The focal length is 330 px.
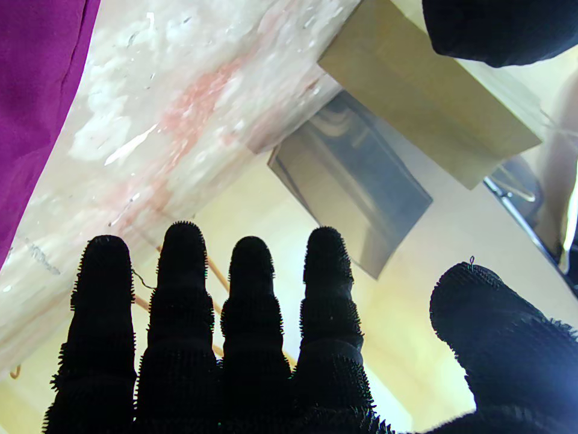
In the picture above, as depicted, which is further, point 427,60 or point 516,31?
point 427,60

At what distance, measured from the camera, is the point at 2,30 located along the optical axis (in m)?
0.093

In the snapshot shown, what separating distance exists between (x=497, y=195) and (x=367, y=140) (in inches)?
20.77

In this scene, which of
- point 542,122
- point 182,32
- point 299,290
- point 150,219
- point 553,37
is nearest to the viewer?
point 182,32

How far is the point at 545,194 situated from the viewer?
162.8 centimetres

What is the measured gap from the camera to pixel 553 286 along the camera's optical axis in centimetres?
112.9

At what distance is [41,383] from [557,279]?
4.679 feet

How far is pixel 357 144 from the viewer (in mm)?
901

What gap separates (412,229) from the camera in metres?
0.915

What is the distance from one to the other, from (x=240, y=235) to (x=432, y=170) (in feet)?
2.142

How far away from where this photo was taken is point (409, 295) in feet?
2.721

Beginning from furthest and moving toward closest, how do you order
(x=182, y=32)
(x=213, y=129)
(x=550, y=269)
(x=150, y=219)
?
(x=550, y=269), (x=150, y=219), (x=213, y=129), (x=182, y=32)

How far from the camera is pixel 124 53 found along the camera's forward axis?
0.149 metres

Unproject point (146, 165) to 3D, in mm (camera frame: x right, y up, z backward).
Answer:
(-115, 41, -255)

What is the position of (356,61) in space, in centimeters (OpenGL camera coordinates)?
(8.6, 20.3, -44.5)

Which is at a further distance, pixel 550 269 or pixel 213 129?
pixel 550 269

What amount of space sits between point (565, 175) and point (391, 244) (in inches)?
57.15

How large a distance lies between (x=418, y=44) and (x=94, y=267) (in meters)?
0.427

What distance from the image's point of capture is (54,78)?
11.6cm

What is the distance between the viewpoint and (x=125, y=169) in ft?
0.768

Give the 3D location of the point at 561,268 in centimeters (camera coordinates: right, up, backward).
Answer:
(90.5, -17.3, -118.5)

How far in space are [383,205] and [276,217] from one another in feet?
1.069
